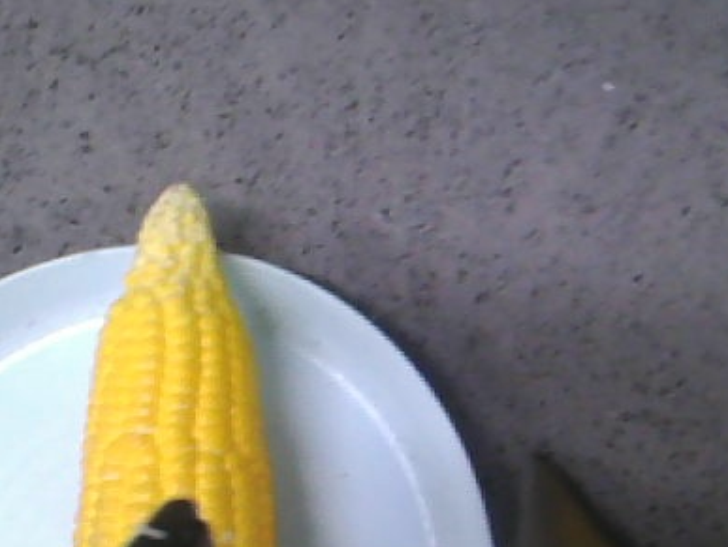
Prompt: Where in the image do you see the plate, and how far from the camera (in metres)?
Response: <379, 497>, 0.242 meters

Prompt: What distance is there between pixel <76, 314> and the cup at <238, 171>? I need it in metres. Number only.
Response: No cup in this image

Prompt: The corn — depth? I need it in metres. Number only.
Response: 0.210

